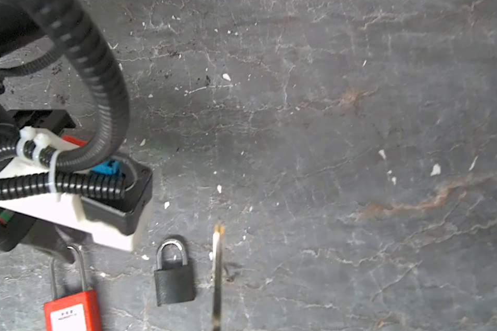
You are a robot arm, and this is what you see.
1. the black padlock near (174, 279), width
34 mm
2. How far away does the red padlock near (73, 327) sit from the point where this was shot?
285 mm
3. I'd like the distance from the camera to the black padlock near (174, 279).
296 mm
